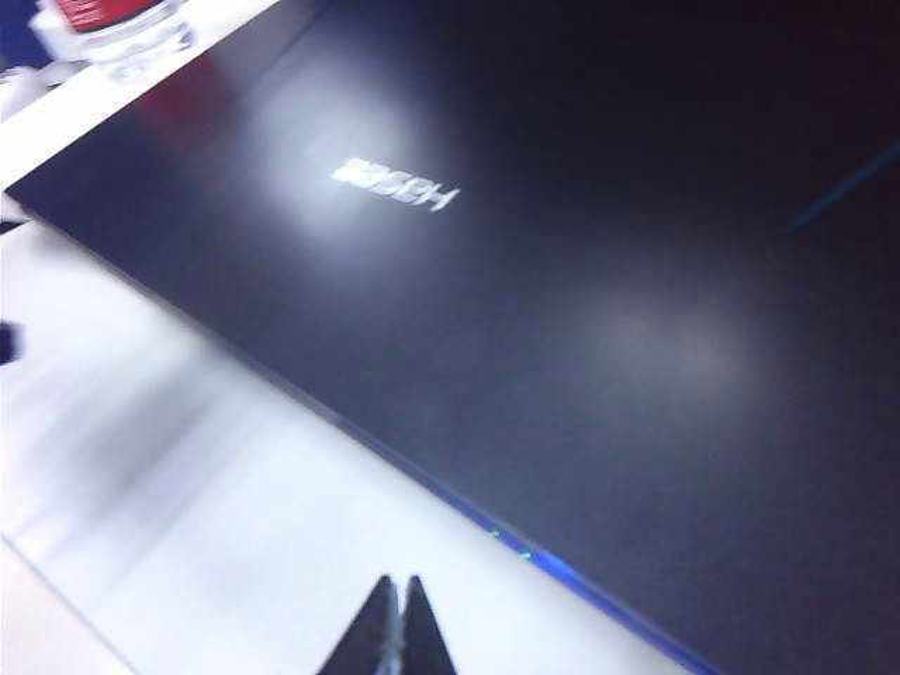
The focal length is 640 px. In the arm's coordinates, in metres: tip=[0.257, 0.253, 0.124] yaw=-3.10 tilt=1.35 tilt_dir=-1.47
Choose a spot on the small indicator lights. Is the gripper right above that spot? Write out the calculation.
Small indicator lights: at (495, 533)
Going straight down, the gripper lands at: (454, 661)
Gap right in the image ≈ 0.007 m
Gap up in the image ≈ 0.027 m
Image right, in the arm's axes = (cos(yaw), sin(yaw)) = (cos(-3.10), sin(-3.10)) = (-0.999, -0.042)
Image up, in the arm's axes = (-sin(yaw), cos(yaw)) = (0.042, -0.999)
Move = gap right * image right + gap up * image up = 0.007 * (-0.999, -0.042) + 0.027 * (0.042, -0.999) = (-0.006, -0.027) m
Target = tip + move = (0.257, 0.253) + (-0.006, -0.027) = (0.251, 0.226) m
Distance to move = sqrt((-0.006)^2 + (-0.027)^2) = 0.028 m
Lined up (within 0.02 m)? 0.028 >= 0.02, so no
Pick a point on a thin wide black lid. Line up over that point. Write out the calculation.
Thin wide black lid: at (564, 253)
Going straight down, the gripper lands at: (454, 661)
Gap right in the image ≈ 0.031 m
Gap up in the image ≈ 0.103 m
Image right, in the arm's axes = (cos(yaw), sin(yaw)) = (cos(-3.10), sin(-3.10)) = (-0.999, -0.042)
Image up, in the arm's axes = (-sin(yaw), cos(yaw)) = (0.042, -0.999)
Move = gap right * image right + gap up * image up = 0.031 * (-0.999, -0.042) + 0.103 * (0.042, -0.999) = (-0.027, -0.104) m
Target = tip + move = (0.257, 0.253) + (-0.027, -0.104) = (0.230, 0.149) m
Distance to move = sqrt((-0.027)^2 + (-0.104)^2) = 0.107 m
Lined up to begin with (within 0.02 m)? 0.107 >= 0.02, so no
